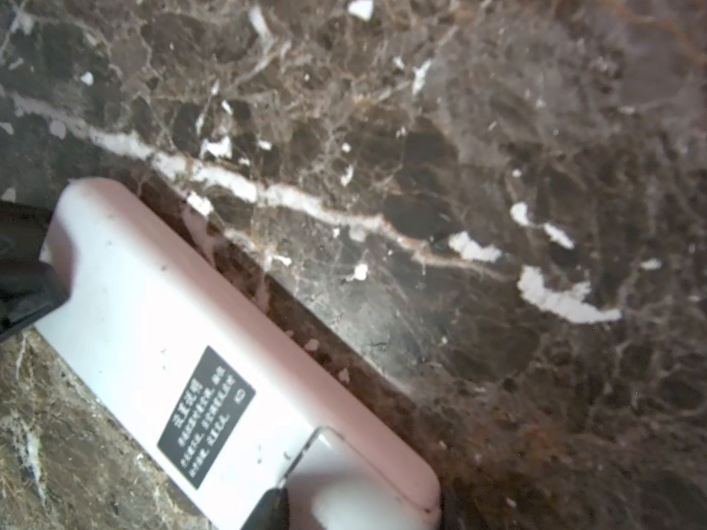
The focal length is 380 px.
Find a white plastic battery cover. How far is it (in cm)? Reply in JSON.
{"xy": [150, 309], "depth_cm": 10.1}
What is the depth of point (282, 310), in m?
0.110
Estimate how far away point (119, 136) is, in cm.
12.3
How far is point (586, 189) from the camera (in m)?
0.082
